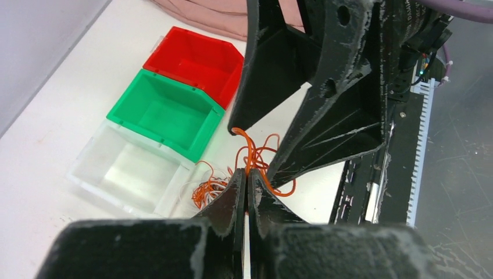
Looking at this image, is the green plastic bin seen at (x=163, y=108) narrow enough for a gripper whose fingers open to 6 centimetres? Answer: no
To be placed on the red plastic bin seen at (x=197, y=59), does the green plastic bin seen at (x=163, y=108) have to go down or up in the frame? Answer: up
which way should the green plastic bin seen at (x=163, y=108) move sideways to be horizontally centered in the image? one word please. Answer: right
